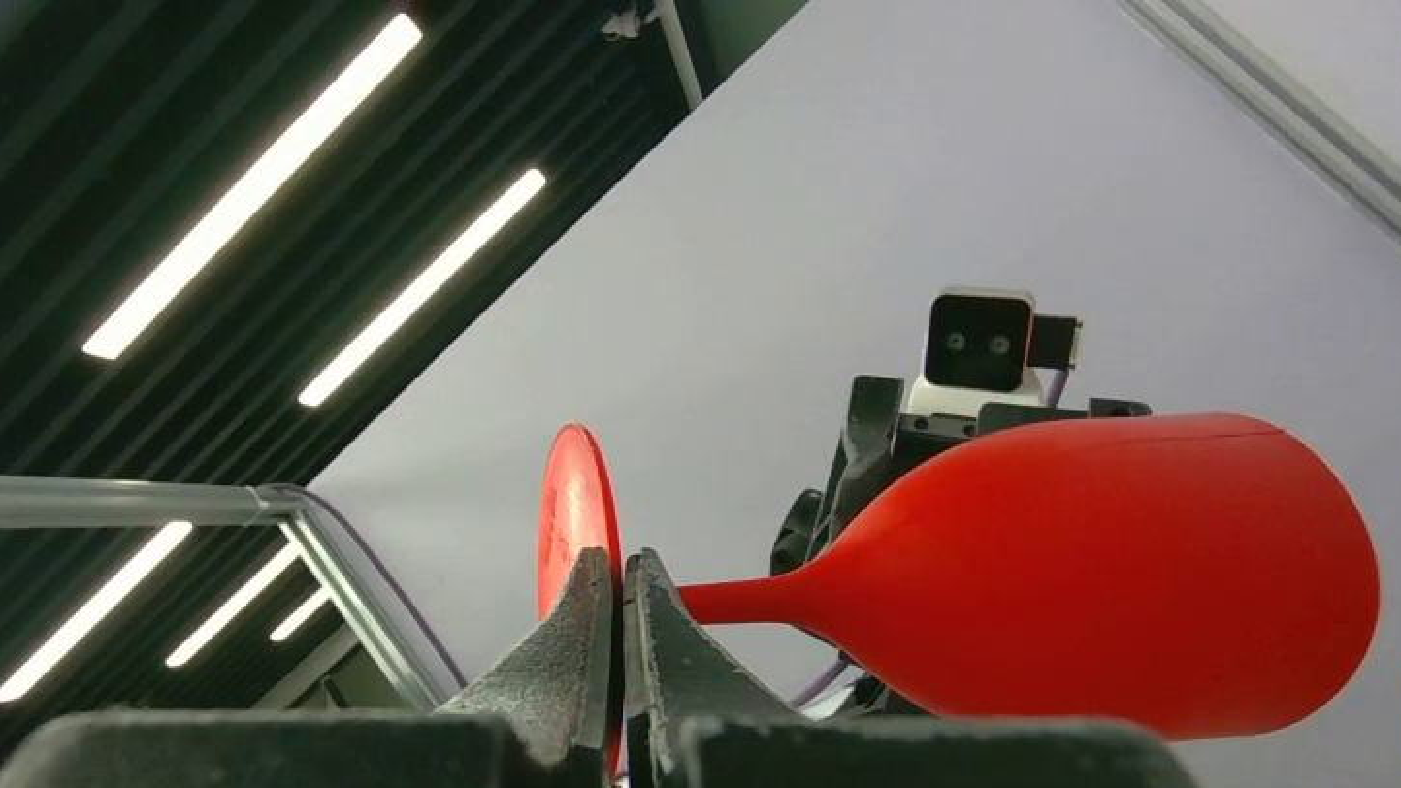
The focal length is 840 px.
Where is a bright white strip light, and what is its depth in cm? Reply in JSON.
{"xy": [528, 185], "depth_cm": 281.2}
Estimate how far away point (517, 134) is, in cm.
261.6
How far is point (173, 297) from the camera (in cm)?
219.0
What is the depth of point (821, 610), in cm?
17.9
